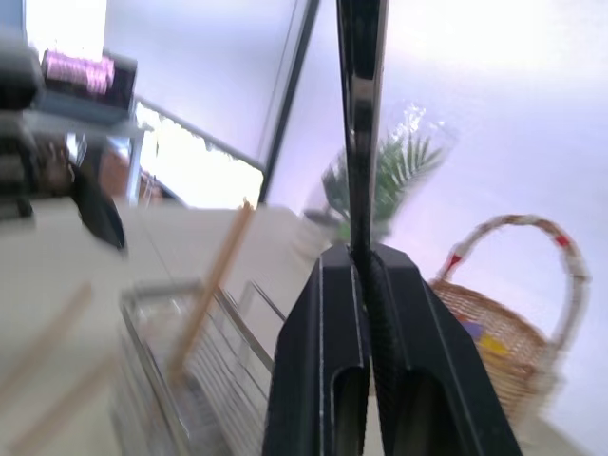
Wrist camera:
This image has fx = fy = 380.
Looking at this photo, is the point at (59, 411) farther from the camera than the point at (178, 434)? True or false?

true

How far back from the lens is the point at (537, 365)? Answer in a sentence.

The range from the camera to the point at (537, 365) is 0.435 m.

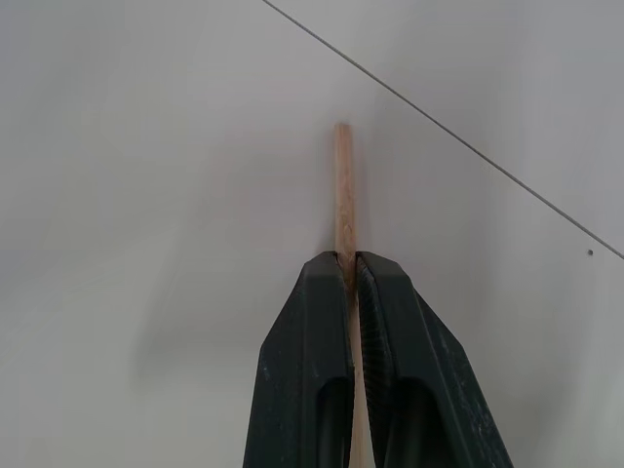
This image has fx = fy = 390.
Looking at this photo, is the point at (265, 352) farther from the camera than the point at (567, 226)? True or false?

false

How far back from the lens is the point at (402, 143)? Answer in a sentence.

The range from the camera to the point at (402, 143) is 0.114 m.

